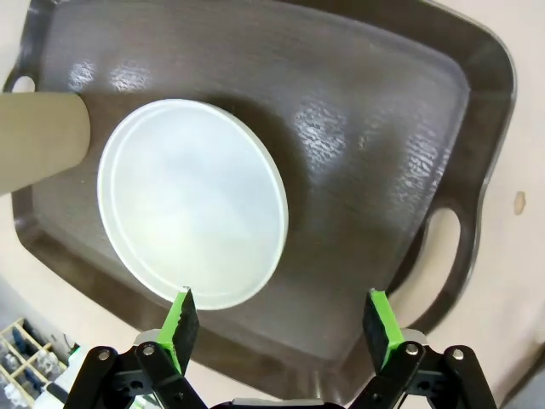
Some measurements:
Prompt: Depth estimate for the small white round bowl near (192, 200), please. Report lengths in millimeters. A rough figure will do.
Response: 200

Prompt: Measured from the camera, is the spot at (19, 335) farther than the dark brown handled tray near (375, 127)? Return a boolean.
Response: true

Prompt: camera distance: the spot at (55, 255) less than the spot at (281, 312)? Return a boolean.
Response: false

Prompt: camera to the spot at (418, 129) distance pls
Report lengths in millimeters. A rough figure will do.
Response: 161

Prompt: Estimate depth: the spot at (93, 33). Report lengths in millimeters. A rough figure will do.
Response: 194

